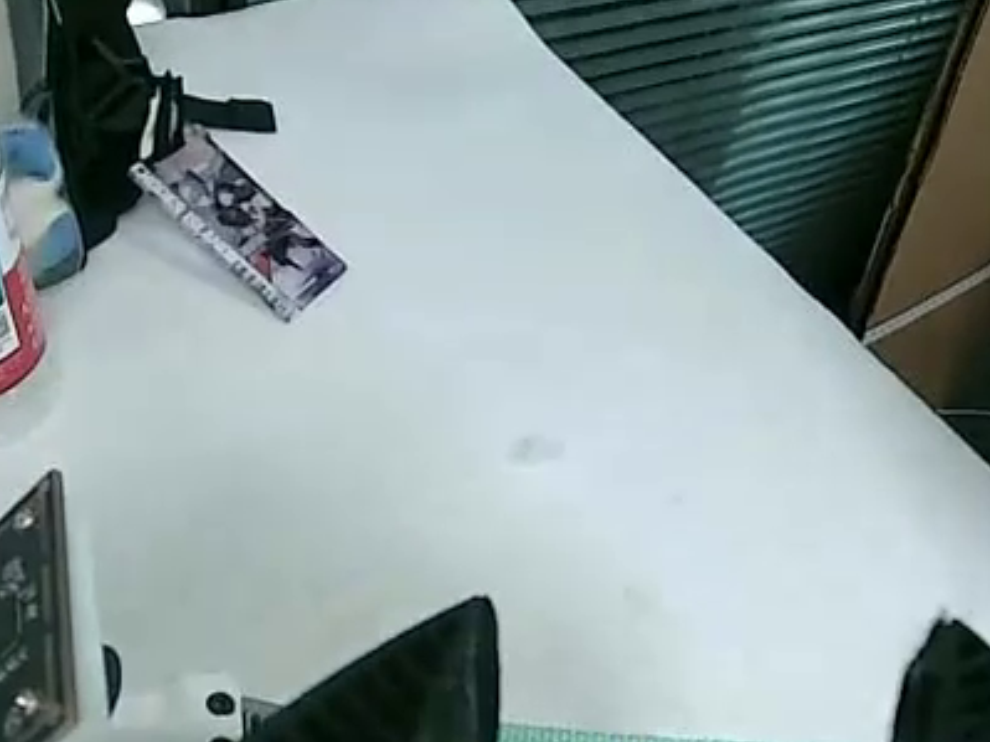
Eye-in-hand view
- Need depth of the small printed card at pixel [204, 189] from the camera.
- 55 cm
